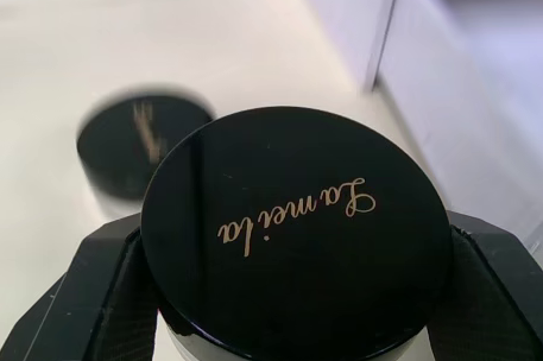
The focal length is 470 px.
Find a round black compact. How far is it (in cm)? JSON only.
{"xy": [296, 234], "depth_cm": 7.7}
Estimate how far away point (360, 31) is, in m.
0.22
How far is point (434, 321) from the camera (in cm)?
8.3
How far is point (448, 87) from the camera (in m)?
0.16
